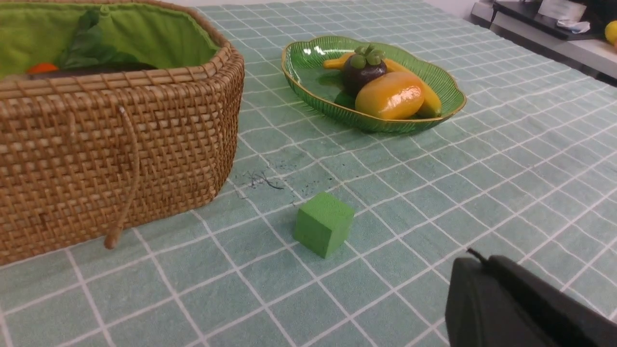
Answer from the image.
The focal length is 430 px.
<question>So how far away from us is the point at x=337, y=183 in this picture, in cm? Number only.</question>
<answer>43.8</answer>
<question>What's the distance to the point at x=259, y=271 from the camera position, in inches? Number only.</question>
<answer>13.1</answer>
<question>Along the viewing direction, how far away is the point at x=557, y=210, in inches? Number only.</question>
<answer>18.8</answer>
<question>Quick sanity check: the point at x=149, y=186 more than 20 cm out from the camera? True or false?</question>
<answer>True.</answer>
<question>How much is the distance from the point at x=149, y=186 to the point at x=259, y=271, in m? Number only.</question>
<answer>0.105</answer>
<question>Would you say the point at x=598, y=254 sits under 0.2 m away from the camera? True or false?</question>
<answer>False.</answer>
